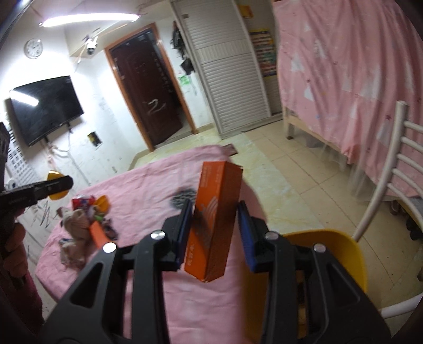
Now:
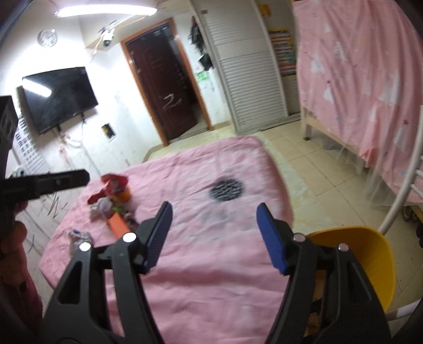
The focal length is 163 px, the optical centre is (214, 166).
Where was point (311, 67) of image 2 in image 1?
[291, 67]
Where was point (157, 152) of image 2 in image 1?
[144, 157]
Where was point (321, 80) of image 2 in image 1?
[301, 79]
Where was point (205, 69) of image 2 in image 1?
[187, 73]
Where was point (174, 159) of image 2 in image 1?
[145, 170]
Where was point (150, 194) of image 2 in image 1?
[124, 204]
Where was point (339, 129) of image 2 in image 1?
[321, 127]
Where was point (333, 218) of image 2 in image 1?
[317, 216]
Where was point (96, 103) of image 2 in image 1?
[82, 112]
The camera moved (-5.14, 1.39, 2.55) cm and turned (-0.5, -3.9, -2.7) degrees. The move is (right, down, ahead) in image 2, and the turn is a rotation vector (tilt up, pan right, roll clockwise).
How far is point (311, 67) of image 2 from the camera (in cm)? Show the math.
Same point in image 1: (291, 67)
Lens distortion: too large to triangulate
Depth ~ 103.0 cm
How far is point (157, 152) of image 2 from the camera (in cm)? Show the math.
Same point in image 1: (144, 157)
Lens distortion: too large to triangulate
Depth ~ 265.9 cm
